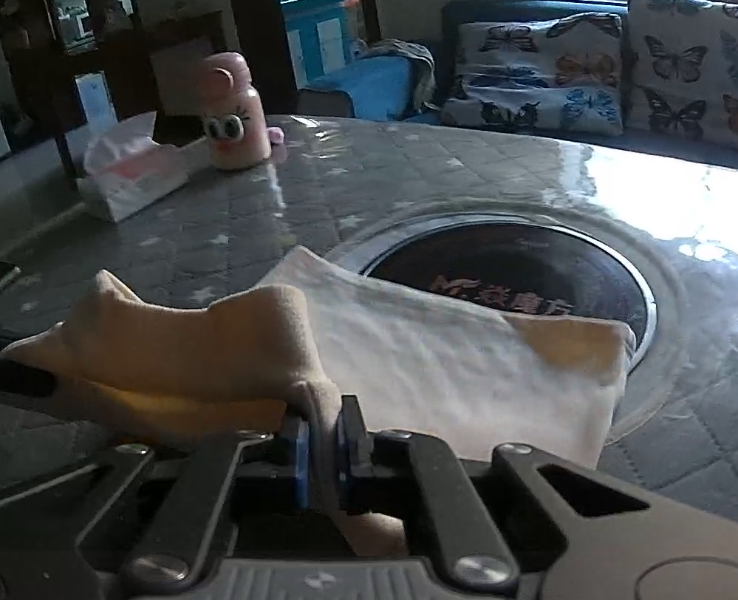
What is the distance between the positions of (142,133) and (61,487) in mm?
679

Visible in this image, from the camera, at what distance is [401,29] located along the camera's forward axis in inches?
84.20

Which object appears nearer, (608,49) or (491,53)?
(608,49)

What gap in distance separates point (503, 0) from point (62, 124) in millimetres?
3442

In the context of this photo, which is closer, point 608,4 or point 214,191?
point 214,191

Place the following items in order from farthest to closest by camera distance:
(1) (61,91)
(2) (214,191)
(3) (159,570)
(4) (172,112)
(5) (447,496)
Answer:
(1) (61,91) → (4) (172,112) → (2) (214,191) → (5) (447,496) → (3) (159,570)

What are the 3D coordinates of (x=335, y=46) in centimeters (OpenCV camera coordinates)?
(-21.3, -179.6, 360.4)

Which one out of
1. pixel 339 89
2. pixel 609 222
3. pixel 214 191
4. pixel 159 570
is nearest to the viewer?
pixel 159 570

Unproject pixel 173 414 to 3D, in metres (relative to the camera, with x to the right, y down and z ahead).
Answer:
(-0.065, 0.039, 0.175)

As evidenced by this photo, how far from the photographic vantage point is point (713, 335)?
1.107 feet

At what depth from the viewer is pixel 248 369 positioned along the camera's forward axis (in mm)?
163

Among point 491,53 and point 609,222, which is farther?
point 491,53

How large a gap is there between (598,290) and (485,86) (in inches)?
60.13

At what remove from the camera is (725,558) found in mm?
52

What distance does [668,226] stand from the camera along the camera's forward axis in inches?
18.14

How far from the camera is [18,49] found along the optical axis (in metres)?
3.628

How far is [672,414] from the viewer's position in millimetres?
291

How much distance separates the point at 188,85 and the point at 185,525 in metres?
3.333

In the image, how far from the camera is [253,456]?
9.7 centimetres

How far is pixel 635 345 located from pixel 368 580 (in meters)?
0.345

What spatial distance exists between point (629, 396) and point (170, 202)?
55.8 centimetres

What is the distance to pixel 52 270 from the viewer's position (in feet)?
1.762

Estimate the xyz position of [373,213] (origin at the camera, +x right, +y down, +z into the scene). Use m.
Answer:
(0.005, -0.088, 0.550)
